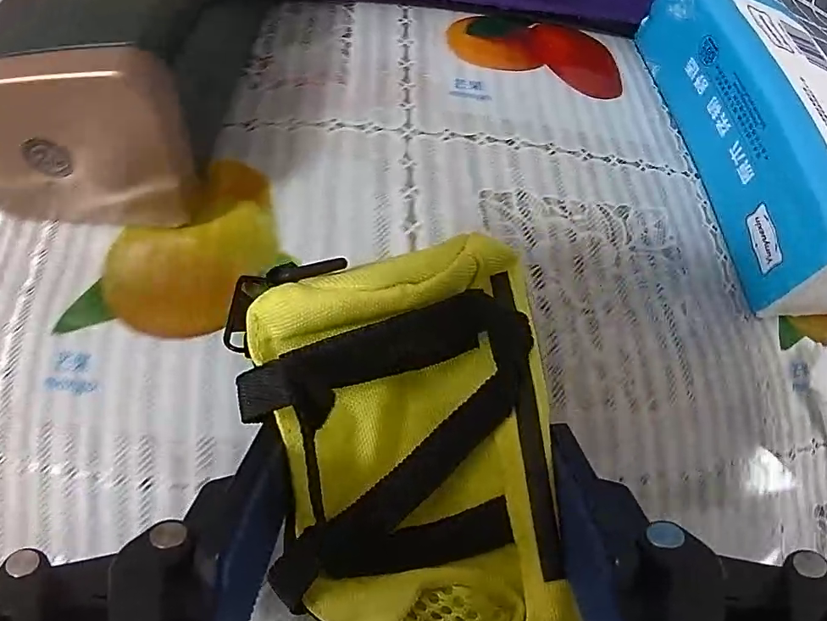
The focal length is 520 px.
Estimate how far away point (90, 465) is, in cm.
11.3
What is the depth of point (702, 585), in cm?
6.1
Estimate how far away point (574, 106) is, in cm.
20.1
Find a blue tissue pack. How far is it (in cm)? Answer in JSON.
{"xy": [821, 230], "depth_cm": 12.8}
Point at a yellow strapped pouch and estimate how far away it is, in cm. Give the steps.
Position in the image: (397, 379)
Edge pixels: (290, 482), (549, 439)
Size in the image = √((549 - 290)² + (482 - 439)²) = 263 px
Real size ≈ 5.4 cm
Distance = focal length · real size / size in the image = 520 · 5.4 / 263 = 10.7 cm
